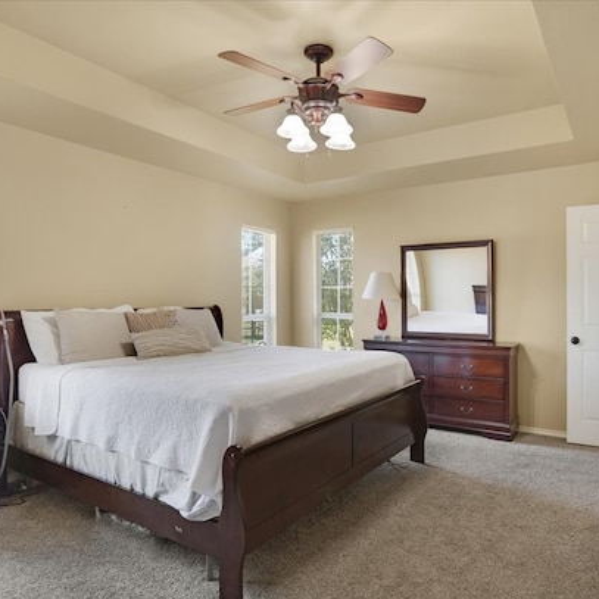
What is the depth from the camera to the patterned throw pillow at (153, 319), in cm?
367.2
